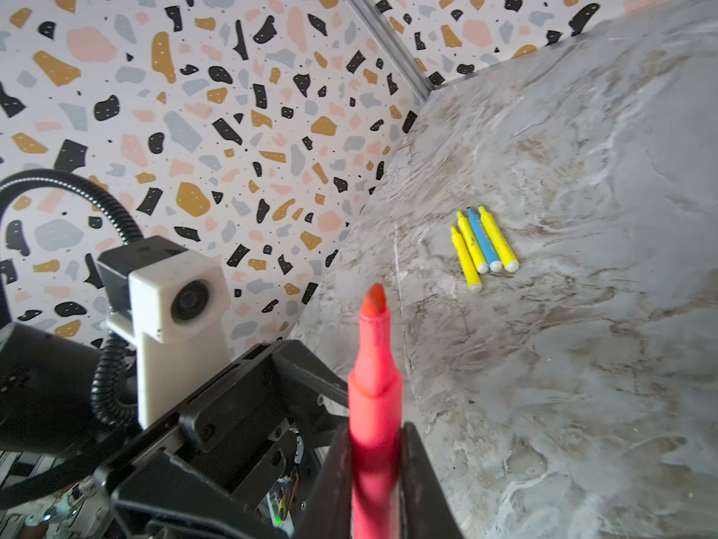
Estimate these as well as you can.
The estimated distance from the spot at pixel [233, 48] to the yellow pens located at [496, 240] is 24.0 inches.
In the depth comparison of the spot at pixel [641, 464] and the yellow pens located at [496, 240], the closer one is the spot at pixel [641, 464].
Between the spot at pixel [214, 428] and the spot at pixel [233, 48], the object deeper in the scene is the spot at pixel [233, 48].
